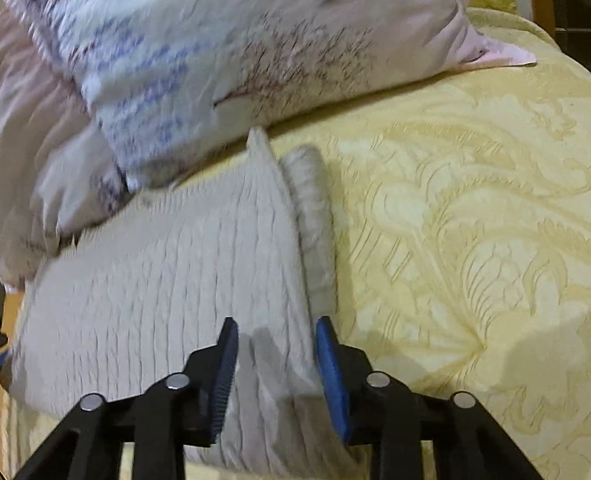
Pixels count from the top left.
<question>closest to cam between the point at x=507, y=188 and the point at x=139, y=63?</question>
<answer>It's the point at x=507, y=188.</answer>
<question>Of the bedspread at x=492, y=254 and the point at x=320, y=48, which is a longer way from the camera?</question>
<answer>It's the point at x=320, y=48.</answer>
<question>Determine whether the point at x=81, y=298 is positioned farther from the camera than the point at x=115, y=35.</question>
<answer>Yep.</answer>
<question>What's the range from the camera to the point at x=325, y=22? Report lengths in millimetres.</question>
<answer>Roughly 171 mm.</answer>
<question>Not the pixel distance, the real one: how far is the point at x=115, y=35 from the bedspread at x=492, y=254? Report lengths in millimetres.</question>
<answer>The distance is about 317 mm.</answer>
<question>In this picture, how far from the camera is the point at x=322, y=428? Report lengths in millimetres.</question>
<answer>I'd estimate 103 mm.</answer>
